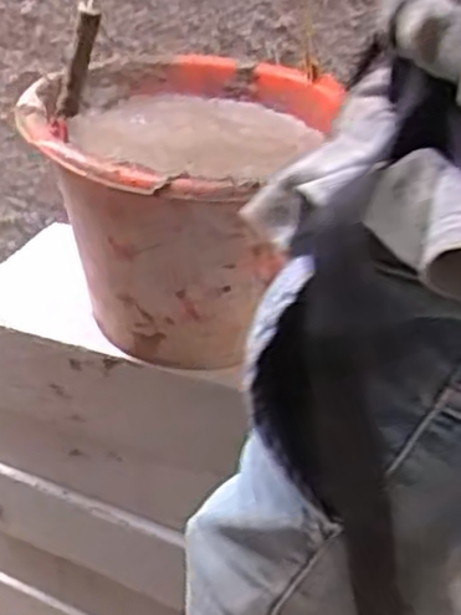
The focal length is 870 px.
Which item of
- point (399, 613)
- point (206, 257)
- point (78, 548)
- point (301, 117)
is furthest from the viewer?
point (78, 548)

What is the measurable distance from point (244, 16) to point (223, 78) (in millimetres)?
151

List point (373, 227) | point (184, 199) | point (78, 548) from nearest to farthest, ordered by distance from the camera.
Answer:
point (373, 227), point (184, 199), point (78, 548)

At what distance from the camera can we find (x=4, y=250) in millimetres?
1218

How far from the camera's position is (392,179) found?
10.63 inches

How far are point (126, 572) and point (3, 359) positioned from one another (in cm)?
24.0

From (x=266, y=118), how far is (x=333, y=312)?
0.501 metres

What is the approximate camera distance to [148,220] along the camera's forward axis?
62.6cm

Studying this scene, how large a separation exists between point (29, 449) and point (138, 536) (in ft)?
0.465

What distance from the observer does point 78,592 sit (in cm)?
93.2

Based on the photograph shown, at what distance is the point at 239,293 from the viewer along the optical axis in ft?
2.195

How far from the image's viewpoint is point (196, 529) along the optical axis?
16.83 inches

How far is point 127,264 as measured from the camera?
2.213 ft

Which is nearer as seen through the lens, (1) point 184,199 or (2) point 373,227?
(2) point 373,227

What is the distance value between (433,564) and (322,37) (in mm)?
654

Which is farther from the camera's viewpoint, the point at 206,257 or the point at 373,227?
the point at 206,257

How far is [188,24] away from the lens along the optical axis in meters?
0.934

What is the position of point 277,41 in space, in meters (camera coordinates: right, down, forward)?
(0.047, -0.263, 0.898)

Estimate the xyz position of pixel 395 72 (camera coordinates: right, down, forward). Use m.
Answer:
(0.062, -0.087, 0.335)

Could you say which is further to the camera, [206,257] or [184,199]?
[206,257]

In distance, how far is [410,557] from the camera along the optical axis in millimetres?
321

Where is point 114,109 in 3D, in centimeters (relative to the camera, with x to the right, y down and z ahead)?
(-9.8, -16.6, 75.7)

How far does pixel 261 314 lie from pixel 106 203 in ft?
1.090
